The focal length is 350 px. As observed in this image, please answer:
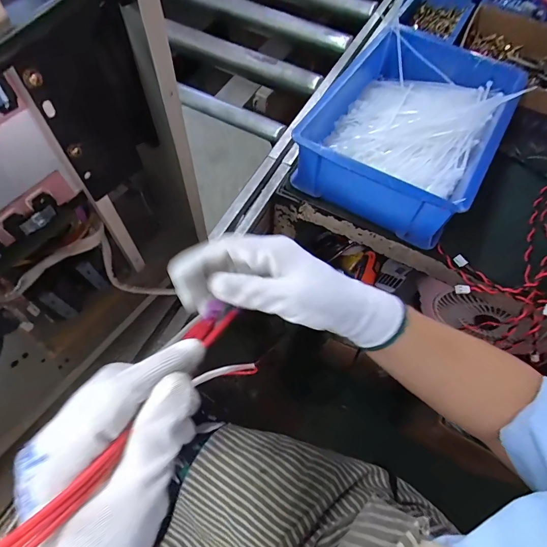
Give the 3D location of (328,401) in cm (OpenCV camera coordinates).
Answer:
(17.1, 39.6, 107.4)

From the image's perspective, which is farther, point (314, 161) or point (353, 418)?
point (353, 418)

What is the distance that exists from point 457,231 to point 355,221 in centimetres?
27.8

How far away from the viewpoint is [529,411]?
28.5cm

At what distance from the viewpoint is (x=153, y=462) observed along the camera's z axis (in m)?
0.164

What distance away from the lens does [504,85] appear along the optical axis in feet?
1.584

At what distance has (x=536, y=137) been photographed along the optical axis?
536 mm

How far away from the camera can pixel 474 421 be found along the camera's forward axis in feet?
1.055

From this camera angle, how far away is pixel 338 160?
1.255 ft

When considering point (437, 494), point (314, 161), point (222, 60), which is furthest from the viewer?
point (437, 494)

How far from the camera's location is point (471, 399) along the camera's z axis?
1.030ft

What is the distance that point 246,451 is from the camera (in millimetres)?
481

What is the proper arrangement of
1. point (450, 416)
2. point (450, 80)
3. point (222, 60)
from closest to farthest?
point (450, 416)
point (450, 80)
point (222, 60)

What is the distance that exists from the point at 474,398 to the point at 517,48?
2.015ft

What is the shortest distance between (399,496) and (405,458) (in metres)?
0.613

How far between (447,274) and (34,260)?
446 mm

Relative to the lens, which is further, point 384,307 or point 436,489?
point 436,489

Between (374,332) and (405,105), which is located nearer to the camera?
(374,332)

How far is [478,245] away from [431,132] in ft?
0.796

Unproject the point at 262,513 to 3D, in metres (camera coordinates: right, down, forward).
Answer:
(-0.014, 0.303, 0.437)

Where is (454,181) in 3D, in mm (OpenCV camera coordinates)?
(222, -113, 426)

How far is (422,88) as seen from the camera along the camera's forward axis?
51.4 cm

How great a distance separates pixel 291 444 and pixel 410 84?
55.8 centimetres
